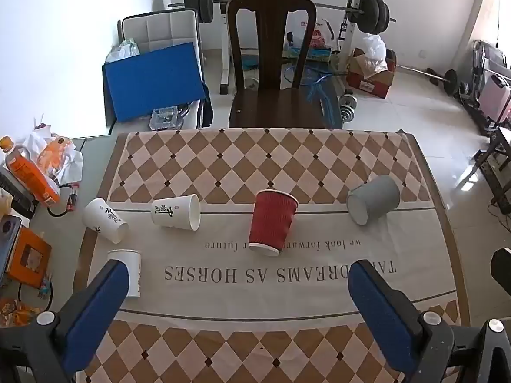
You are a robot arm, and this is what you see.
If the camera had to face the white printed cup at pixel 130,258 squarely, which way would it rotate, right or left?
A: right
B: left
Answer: B
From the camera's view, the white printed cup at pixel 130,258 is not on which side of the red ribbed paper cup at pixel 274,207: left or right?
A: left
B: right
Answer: B
